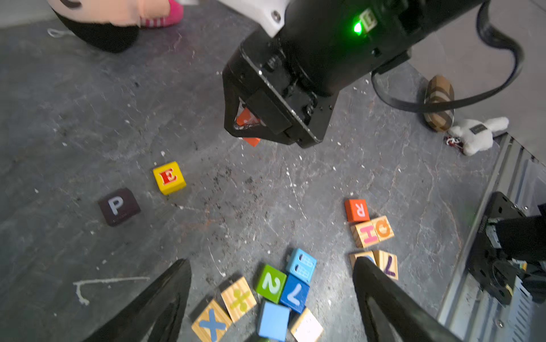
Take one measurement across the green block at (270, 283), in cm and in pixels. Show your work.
Real span ≈ 2.9 cm
Edge pixels: (259, 279), (283, 288)
Span in pixels = √((283 − 259)² + (288 − 279)²) = 26 px
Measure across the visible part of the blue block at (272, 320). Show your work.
Real span ≈ 3.3 cm
Edge pixels: (259, 317), (288, 324)
Span in pixels = √((288 − 259)² + (324 − 317)²) = 30 px
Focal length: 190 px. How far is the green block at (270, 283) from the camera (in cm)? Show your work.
Distance = focal length × real span ÷ span in pixels = 190 × 2.9 ÷ 26 = 21.2 cm
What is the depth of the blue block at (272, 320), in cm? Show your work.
Distance = focal length × real span ÷ span in pixels = 190 × 3.3 ÷ 30 = 20.9 cm
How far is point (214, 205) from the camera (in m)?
0.256
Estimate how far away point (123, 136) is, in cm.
26.4
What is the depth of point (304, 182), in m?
0.301
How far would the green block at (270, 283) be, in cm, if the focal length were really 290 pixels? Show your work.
Distance = focal length × real span ÷ span in pixels = 290 × 2.9 ÷ 26 = 32.3 cm
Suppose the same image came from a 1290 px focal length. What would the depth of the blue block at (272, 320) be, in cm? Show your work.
Distance = focal length × real span ÷ span in pixels = 1290 × 3.3 ÷ 30 = 141.9 cm
